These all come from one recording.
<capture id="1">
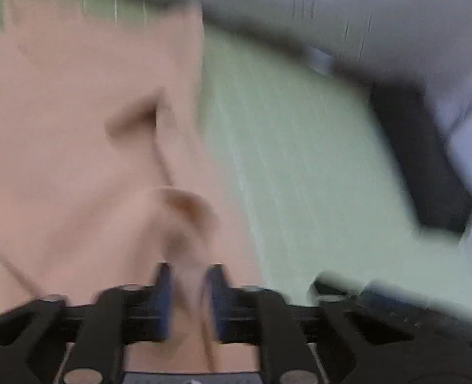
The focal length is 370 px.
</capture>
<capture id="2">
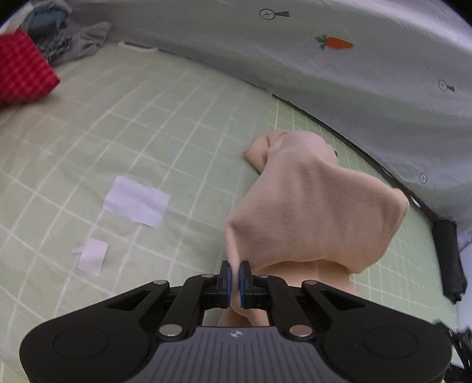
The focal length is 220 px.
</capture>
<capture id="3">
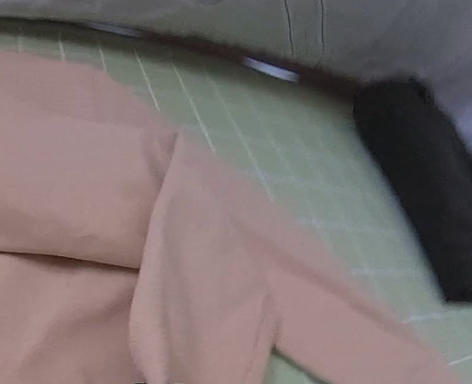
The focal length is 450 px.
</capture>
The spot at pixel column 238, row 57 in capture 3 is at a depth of 54 cm.
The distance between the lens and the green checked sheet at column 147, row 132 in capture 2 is 24 cm.
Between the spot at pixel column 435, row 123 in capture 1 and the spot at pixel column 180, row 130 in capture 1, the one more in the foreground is the spot at pixel column 180, row 130 in capture 1.
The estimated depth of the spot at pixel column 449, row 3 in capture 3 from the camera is 49 cm.
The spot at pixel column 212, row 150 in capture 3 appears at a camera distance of 37 cm.
